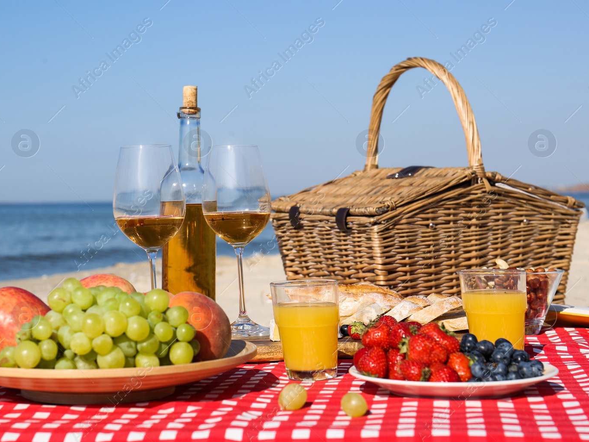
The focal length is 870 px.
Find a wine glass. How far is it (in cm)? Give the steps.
Pixel: (237, 211)
Edges: (232, 145), (247, 335)
Size in the image = sqrt((247 - 232)^2 + (335 - 145)^2) = 191 px
True size ≈ 22.7 cm
Depth = focal length * true size / size in the image = 870 * 22.7 / 191 = 103.4 cm
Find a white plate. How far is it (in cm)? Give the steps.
Pixel: (458, 386)
Edges: (351, 373), (558, 371)
Size in the image = sqrt((558 - 351)^2 + (373 - 371)^2) = 207 px
True size ≈ 19.2 cm
Depth = focal length * true size / size in the image = 870 * 19.2 / 207 = 80.7 cm
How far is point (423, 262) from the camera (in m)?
1.45
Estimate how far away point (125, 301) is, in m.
0.83
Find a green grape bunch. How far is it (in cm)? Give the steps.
Pixel: (103, 331)
Edges: (0, 352), (193, 326)
Size in the image = sqrt((193 - 0)^2 + (352 - 326)^2) = 195 px
True size ≈ 18.4 cm
Depth = focal length * true size / size in the image = 870 * 18.4 / 195 = 82.1 cm
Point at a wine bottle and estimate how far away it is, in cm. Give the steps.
Pixel: (195, 227)
Edges: (191, 86), (191, 289)
Size in the image = 289 - 86 = 203 px
True size ≈ 25.5 cm
Depth = focal length * true size / size in the image = 870 * 25.5 / 203 = 109.3 cm
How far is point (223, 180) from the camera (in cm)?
103.0
